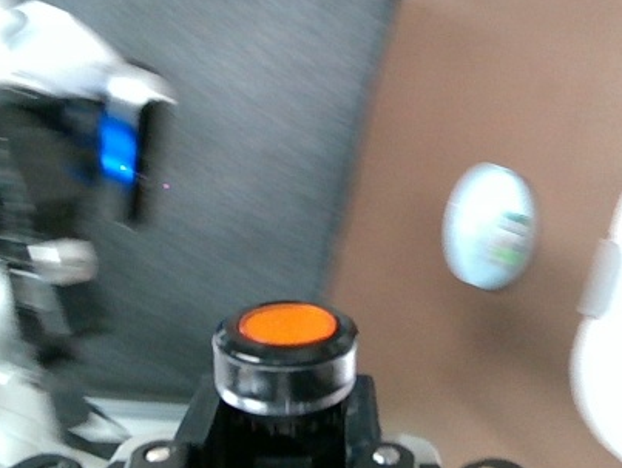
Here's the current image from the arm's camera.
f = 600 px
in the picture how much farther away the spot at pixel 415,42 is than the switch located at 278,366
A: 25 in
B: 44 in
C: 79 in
B

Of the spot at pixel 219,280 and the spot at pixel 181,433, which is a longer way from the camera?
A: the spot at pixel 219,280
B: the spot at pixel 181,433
A

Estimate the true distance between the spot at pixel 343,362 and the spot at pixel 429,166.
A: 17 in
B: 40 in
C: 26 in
B

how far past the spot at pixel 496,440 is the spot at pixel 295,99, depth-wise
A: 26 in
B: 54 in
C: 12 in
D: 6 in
A

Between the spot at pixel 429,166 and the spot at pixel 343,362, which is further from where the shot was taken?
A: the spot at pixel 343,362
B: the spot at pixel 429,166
B

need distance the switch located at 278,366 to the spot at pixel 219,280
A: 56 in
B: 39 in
A

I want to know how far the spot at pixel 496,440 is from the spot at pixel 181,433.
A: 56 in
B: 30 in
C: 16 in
B

